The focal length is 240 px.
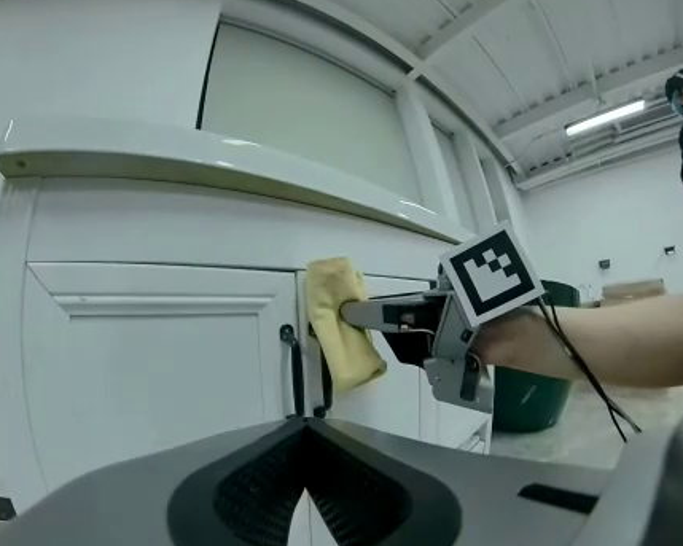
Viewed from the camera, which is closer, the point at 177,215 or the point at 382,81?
the point at 177,215

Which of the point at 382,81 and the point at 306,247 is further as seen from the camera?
the point at 382,81

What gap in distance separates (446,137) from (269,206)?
3.240 meters

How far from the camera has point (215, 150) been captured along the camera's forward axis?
8.73 inches

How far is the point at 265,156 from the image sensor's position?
0.262m

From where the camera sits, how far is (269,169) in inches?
10.34

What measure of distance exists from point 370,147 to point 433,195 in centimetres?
61.1

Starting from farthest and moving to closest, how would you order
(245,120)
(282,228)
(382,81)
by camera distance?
1. (382,81)
2. (245,120)
3. (282,228)

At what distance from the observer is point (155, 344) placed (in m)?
0.178

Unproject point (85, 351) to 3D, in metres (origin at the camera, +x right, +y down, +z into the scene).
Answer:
(-0.225, 0.065, 0.134)

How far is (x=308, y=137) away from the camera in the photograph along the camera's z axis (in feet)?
4.160

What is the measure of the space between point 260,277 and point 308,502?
0.973 feet

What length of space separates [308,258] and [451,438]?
499 millimetres

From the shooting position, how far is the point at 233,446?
6.7 cm

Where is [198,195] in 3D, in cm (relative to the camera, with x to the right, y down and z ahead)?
(-15.5, -9.0, 23.2)

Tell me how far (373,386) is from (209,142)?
0.381 meters

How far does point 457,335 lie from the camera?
189mm

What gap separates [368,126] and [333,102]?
0.316m

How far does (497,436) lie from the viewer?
858mm

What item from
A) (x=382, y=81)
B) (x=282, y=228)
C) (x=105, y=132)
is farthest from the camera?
(x=382, y=81)

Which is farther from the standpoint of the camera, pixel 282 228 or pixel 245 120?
pixel 245 120

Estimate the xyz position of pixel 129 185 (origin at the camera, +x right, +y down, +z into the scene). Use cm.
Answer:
(-21.3, -9.8, 18.6)

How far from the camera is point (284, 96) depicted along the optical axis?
124.6cm
